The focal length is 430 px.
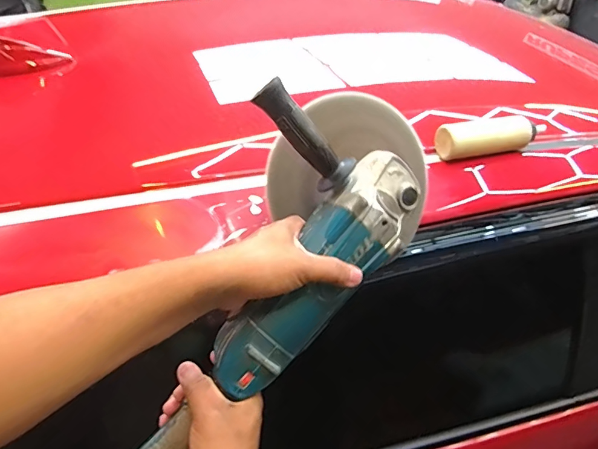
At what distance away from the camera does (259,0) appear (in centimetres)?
139.8

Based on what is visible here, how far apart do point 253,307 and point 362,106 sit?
280mm

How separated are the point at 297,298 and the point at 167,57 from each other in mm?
1221

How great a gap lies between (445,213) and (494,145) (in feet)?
0.461

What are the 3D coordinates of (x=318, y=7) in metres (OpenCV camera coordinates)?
(0.070, -0.737, 1.468)

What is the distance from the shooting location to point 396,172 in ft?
1.563

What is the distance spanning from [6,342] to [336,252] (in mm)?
267

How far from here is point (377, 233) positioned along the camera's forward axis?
0.436m

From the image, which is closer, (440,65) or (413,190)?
(413,190)

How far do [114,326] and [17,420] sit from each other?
80mm

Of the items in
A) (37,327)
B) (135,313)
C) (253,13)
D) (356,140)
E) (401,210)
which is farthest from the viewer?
(253,13)

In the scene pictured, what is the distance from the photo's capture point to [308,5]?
145.1 centimetres

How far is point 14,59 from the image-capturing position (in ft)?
2.783

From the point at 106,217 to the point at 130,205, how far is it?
1.40 inches

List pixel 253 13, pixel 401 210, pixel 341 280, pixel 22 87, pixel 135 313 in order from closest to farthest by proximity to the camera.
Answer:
1. pixel 135 313
2. pixel 341 280
3. pixel 401 210
4. pixel 22 87
5. pixel 253 13

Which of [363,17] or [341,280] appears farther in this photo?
[363,17]

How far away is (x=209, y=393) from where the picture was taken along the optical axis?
0.399m

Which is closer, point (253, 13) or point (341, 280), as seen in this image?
point (341, 280)

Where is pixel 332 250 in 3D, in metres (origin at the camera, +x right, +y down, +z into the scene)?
(0.034, 0.026, 0.430)

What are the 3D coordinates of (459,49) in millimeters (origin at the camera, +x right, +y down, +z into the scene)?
(594, -646, 1552)

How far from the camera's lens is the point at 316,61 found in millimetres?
1587

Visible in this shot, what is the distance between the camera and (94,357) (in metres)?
0.325

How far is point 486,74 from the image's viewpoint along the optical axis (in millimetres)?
1550
